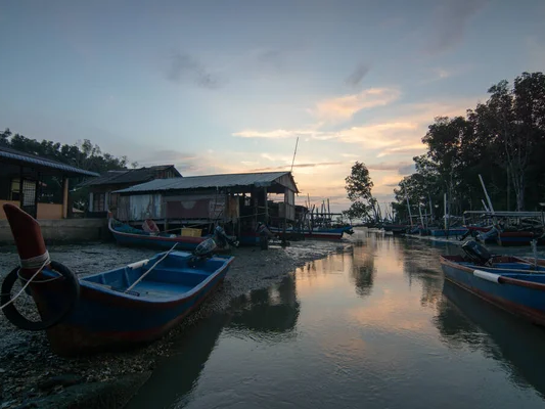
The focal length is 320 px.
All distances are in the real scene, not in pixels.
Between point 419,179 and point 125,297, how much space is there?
5180 cm

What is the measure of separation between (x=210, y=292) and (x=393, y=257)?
13319mm

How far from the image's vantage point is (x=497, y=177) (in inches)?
1369

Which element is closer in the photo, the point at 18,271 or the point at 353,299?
the point at 18,271

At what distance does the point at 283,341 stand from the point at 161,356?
2.05 m

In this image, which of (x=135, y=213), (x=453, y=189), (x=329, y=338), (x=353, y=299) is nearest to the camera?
(x=329, y=338)

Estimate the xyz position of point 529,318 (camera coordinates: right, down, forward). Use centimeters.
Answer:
(521, 232, 634)

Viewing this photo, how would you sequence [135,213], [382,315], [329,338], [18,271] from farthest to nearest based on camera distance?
[135,213]
[382,315]
[329,338]
[18,271]

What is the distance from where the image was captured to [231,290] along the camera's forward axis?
9.14 m

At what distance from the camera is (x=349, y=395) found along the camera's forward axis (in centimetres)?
397

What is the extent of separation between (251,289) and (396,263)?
8.99 meters

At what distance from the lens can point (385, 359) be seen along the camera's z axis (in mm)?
4929

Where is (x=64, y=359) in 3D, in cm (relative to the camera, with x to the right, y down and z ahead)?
(-268, 201, 427)

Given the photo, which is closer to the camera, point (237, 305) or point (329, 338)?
point (329, 338)

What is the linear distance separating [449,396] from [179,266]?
676cm

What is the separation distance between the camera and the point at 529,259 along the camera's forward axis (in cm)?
953

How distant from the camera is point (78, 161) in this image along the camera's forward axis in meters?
39.2

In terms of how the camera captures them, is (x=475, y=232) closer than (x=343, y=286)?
No

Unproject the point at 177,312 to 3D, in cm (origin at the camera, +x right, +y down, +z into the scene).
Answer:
(-162, 185, 558)

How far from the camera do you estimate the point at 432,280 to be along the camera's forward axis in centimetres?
1110

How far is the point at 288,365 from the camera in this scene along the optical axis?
4782 mm

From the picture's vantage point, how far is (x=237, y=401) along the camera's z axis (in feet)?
12.8

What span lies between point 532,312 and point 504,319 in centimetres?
67
